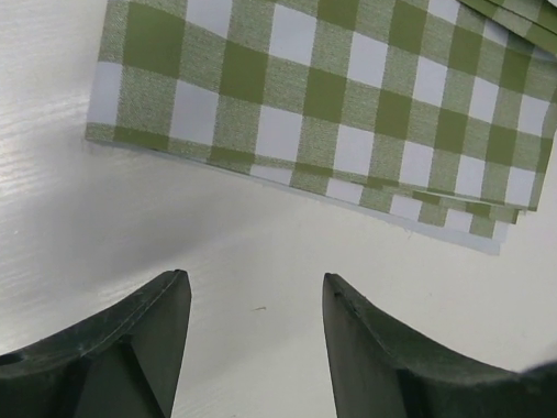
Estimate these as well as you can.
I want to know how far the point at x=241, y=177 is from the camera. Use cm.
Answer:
About 21.5 centimetres
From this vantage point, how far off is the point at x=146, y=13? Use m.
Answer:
About 0.186 metres
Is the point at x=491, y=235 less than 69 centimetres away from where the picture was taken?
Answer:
Yes
